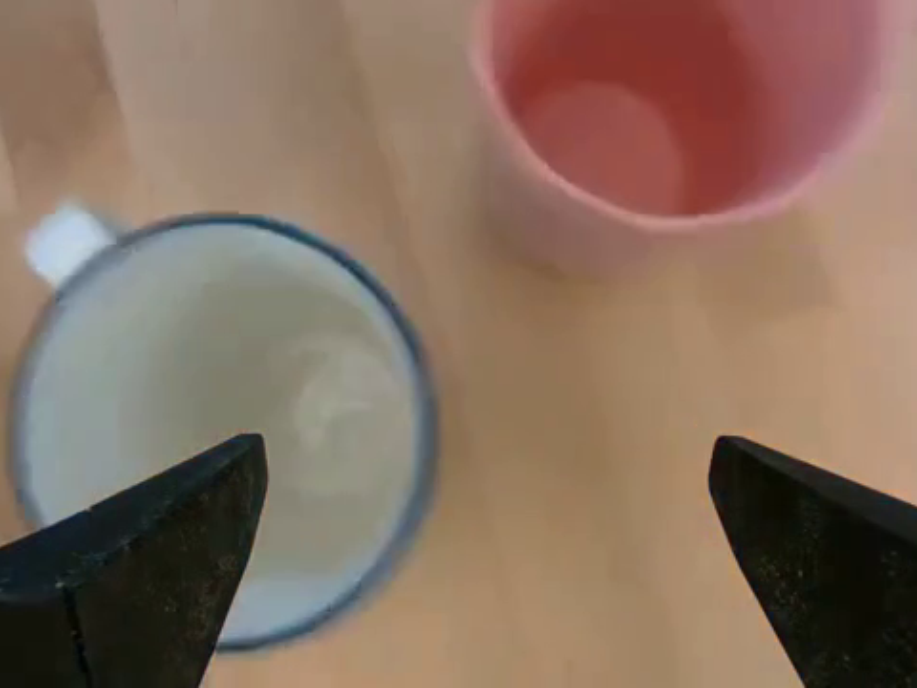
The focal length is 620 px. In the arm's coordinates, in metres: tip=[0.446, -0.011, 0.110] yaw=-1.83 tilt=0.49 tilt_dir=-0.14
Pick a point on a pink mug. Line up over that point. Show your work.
Pink mug: pixel (671, 115)
Where the gripper would land: (476, 447)
Gap right in the picture: about 0.071 m
Gap up in the picture: about 0.116 m
Picture right, in the arm's axes = (cos(yaw), sin(yaw)) = (cos(-1.83), sin(-1.83)) = (-0.256, -0.967)
Picture up, in the arm's axes = (-sin(yaw), cos(yaw)) = (0.967, -0.256)
Move = gap right * picture right + gap up * picture up = 0.071 * (-0.256, -0.967) + 0.116 * (0.967, -0.256) = (0.094, -0.098) m
Goal = tip + move = (0.446, -0.011) + (0.094, -0.098) = (0.540, -0.109) m
Length of the move = sqrt(0.094^2 + (-0.098)^2) = 0.136 m
Lined up before moving (within 0.02 m)? 0.136 >= 0.02, so no
